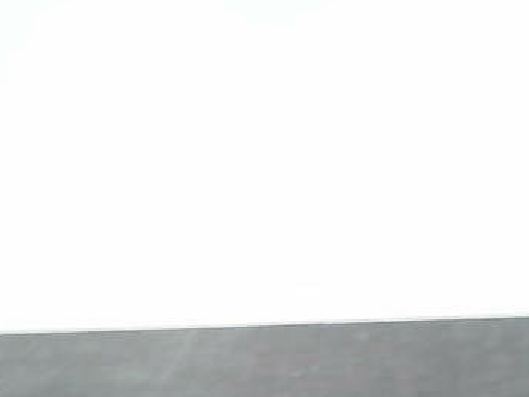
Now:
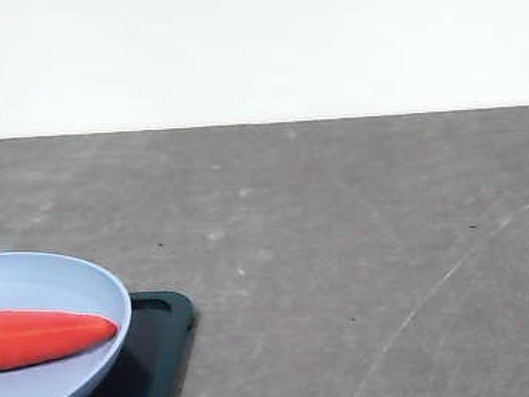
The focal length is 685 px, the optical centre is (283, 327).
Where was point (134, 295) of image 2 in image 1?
out of view
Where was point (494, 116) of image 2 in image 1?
out of view
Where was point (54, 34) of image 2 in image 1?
[159, 249]
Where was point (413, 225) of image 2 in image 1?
out of view
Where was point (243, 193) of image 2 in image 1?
out of view
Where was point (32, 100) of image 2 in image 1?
[135, 300]
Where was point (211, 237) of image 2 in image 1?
out of view
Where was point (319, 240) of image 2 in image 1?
out of view
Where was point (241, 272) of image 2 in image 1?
out of view
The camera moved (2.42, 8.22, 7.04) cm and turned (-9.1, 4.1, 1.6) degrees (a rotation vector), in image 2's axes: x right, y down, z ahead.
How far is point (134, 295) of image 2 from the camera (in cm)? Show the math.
Same point in image 1: out of view, so can't triangulate
Depth by eye ≈ 41.9 cm
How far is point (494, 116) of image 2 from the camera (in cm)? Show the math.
Same point in image 1: out of view, so can't triangulate
Depth by eye ≈ 69.3 cm
